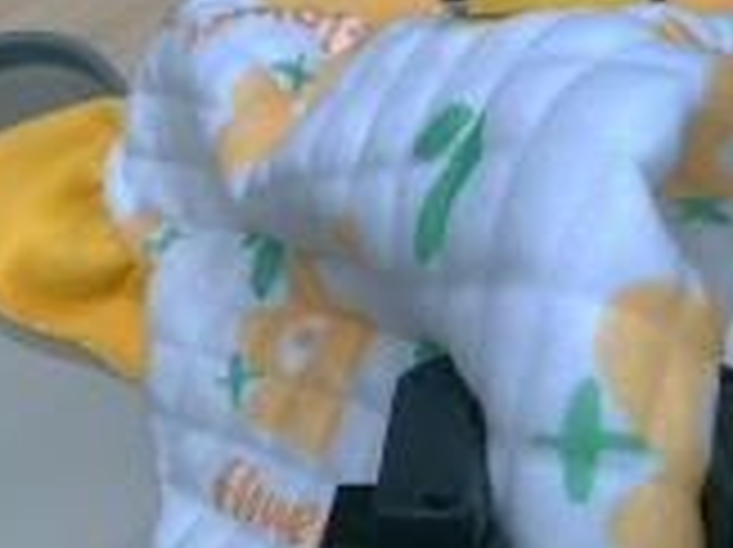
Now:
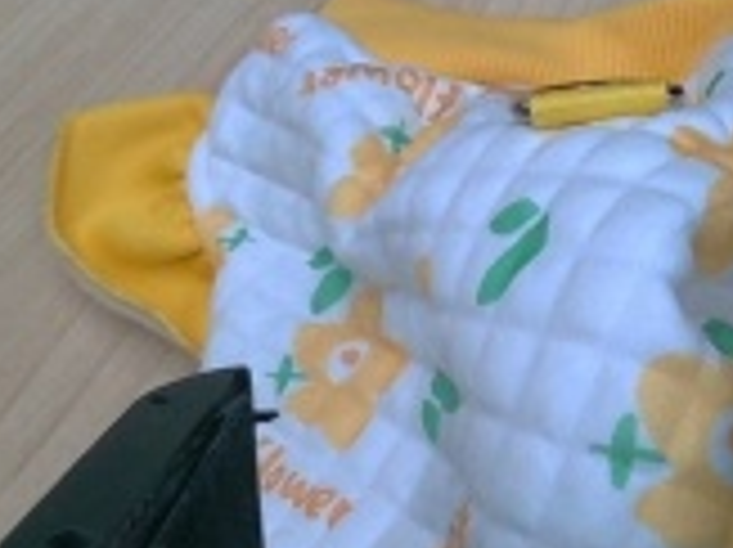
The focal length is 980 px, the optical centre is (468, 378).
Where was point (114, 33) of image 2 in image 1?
hidden
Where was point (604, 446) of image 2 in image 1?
moved
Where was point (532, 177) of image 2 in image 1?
moved
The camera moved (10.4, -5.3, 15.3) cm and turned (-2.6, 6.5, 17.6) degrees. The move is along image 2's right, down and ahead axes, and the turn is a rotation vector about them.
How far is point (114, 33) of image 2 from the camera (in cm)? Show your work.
Match in image 1: hidden, so can't triangulate
Depth by eye ≈ 23.5 cm
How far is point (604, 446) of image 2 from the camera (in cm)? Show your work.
Match in image 1: it moved, so can't triangulate
Depth by eye ≈ 10.4 cm
